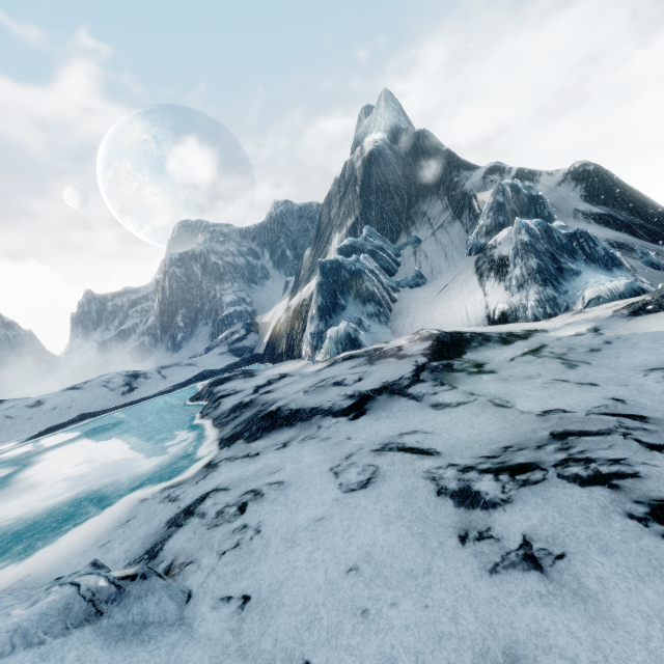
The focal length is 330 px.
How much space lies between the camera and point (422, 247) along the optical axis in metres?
34.5

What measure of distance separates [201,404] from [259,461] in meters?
13.4

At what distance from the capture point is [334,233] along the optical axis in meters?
42.3

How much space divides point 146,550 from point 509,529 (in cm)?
574

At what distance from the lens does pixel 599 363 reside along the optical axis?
900cm

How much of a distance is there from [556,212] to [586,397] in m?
27.4

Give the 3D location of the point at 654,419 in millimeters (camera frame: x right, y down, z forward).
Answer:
(5204, 1416, 5363)

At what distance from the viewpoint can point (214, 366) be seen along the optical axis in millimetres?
39312

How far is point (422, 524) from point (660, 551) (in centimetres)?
229

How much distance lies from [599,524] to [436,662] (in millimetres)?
2157

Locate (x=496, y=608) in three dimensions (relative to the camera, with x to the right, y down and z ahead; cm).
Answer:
(147, 247, 296)

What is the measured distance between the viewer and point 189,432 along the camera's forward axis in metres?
14.8

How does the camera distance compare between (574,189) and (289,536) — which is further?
(574,189)

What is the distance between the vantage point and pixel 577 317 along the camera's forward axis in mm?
14367

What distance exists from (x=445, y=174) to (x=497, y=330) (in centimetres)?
3041

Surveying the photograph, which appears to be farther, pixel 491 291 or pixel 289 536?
pixel 491 291

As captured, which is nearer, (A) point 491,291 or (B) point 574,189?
(A) point 491,291

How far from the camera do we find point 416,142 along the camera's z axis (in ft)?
147

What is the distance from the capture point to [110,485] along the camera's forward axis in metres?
10.9

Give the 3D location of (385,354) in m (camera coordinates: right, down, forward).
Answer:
(2.19, 0.91, 13.59)

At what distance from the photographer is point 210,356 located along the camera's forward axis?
42.0 metres

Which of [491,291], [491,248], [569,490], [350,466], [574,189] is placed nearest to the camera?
[569,490]

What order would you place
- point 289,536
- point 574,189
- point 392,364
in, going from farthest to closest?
point 574,189, point 392,364, point 289,536
